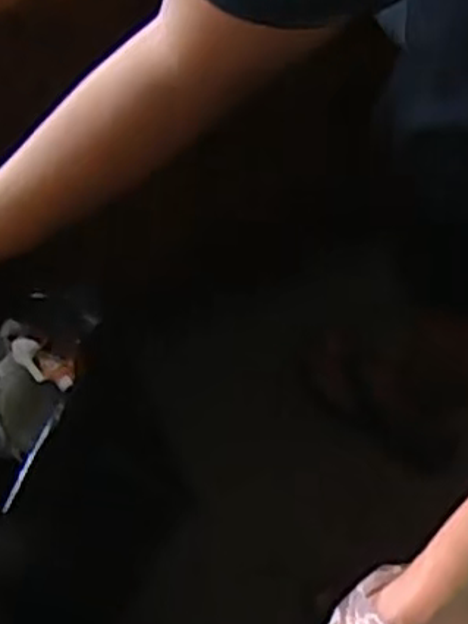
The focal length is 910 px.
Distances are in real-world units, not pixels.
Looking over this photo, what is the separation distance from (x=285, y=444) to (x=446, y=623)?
3.725ft

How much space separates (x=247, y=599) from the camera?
150.9 centimetres

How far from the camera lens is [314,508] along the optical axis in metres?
1.56

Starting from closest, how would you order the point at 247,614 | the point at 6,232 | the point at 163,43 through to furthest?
the point at 163,43 → the point at 6,232 → the point at 247,614

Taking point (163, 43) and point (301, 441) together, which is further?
point (301, 441)

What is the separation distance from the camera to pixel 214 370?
150.9 centimetres

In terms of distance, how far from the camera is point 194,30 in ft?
1.85

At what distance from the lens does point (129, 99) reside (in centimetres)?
60.8

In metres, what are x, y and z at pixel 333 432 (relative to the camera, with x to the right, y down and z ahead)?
(0.170, 0.205, 1.570)

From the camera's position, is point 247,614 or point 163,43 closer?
point 163,43

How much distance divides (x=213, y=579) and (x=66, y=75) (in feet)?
2.84

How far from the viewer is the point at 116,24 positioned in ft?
3.37

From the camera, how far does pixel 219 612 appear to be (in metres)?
1.49

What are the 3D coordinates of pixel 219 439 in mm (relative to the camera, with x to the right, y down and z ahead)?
(-25, 212, 1523)

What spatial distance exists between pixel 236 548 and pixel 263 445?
173 mm

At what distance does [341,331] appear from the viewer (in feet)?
5.04

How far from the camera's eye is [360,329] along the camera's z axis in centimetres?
154.3

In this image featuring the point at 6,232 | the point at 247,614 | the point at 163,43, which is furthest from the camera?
the point at 247,614

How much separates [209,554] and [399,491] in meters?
0.35

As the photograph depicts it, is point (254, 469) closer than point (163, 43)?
No

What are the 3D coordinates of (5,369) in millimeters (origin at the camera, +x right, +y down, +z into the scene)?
(-177, 44, 703)

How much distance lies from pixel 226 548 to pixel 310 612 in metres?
0.18

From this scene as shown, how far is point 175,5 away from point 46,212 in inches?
7.72
